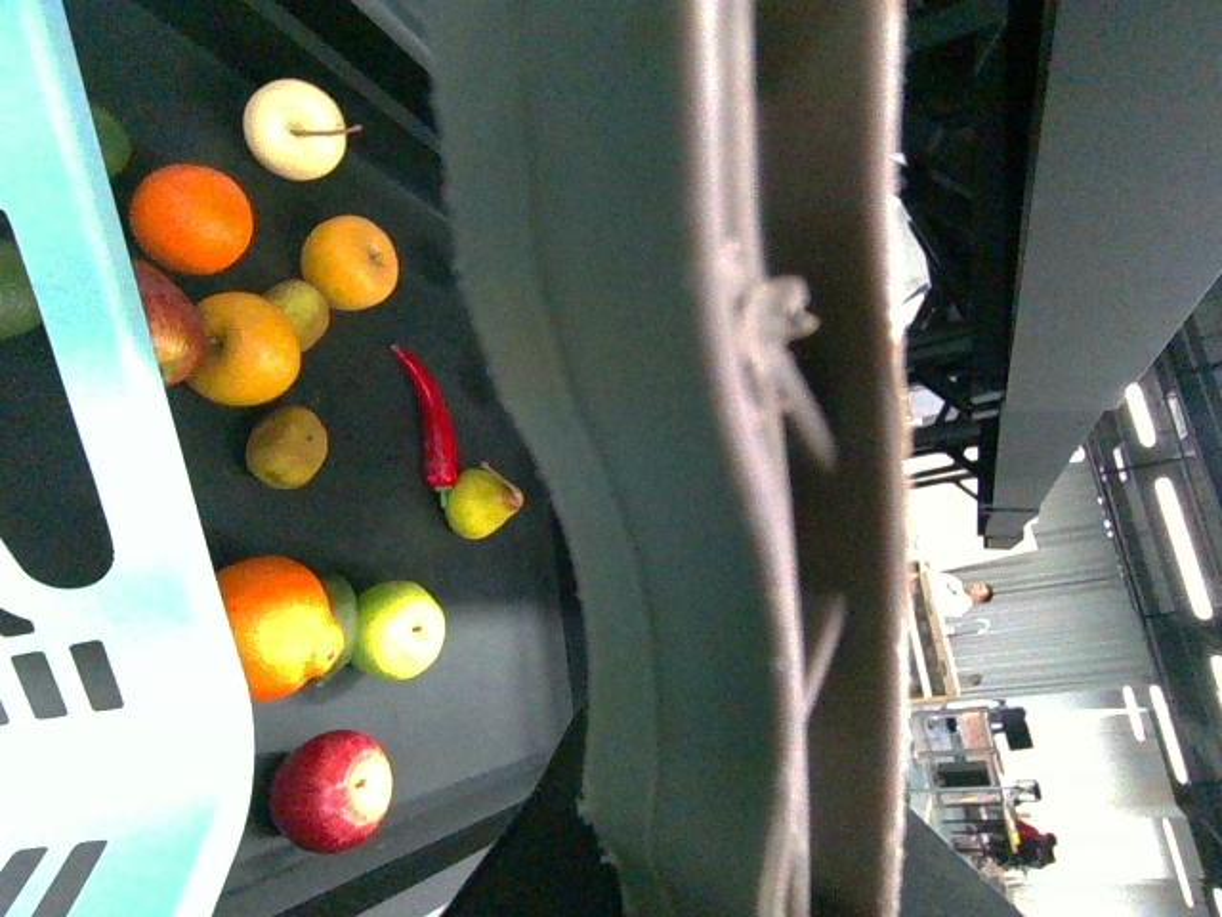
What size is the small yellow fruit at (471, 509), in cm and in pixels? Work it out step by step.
True size ≈ 7.1 cm
Endpoints: (452, 529), (502, 479)
Size in pixels = √((502 - 452)² + (529 - 479)²) = 71 px
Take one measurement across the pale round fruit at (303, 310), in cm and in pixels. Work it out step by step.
True size ≈ 5.0 cm
Endpoints: (284, 281), (320, 335)
Size in pixels = √((320 - 284)² + (335 - 281)²) = 65 px
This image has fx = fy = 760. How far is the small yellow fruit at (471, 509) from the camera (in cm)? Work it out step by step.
Depth = focal length · true size / size in pixels = 760 · 7.1 / 71 = 76.0 cm
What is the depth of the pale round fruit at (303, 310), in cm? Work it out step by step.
Depth = focal length · true size / size in pixels = 760 · 5.0 / 65 = 58.5 cm
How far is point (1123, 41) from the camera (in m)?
0.23
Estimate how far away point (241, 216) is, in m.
0.53
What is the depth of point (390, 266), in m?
0.67
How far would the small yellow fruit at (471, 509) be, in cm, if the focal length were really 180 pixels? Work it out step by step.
Depth = focal length · true size / size in pixels = 180 · 7.1 / 71 = 18.0 cm
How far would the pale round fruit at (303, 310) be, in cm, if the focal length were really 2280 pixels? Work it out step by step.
Depth = focal length · true size / size in pixels = 2280 · 5.0 / 65 = 175.4 cm
